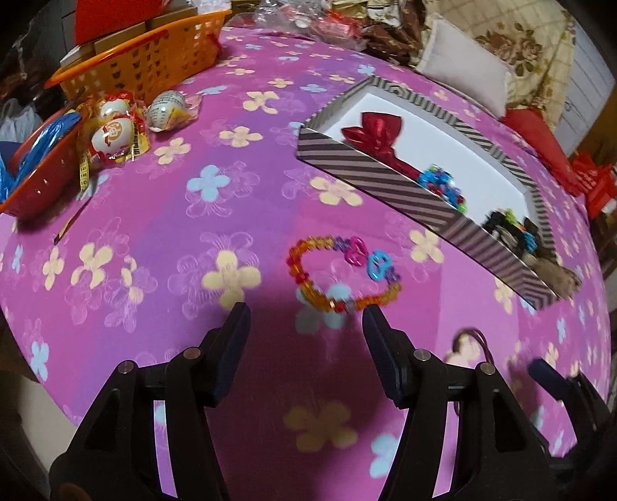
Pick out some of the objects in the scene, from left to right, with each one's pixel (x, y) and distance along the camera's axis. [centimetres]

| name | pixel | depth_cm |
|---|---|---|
| wrapped candy egg | [166, 109] | 18.2 |
| striped box | [339, 160] | 18.5 |
| orange beaded bracelet | [354, 249] | 16.8 |
| red ribbon bow | [377, 133] | 20.9 |
| brown cord loop | [477, 335] | 15.1 |

